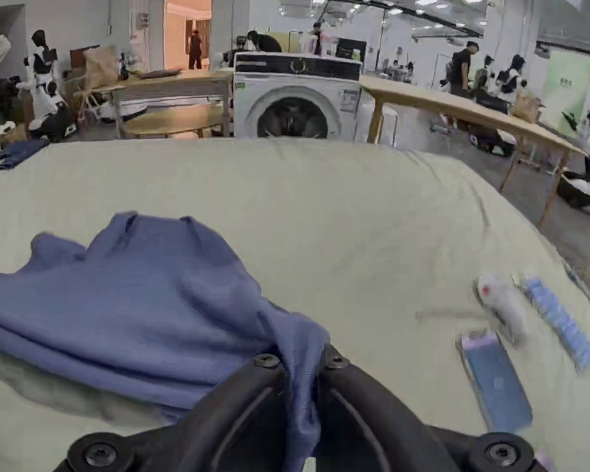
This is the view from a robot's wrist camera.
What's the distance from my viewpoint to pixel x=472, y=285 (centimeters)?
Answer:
Around 37.6 centimeters.
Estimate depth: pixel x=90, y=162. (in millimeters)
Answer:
Around 663 millimeters.
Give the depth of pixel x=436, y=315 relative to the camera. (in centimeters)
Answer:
Around 32.9 centimeters.
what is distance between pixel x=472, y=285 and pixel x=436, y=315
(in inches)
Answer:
Around 4.3 inches.
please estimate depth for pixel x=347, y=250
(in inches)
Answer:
Around 16.8 inches.
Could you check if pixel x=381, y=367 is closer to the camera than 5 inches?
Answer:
Nope.
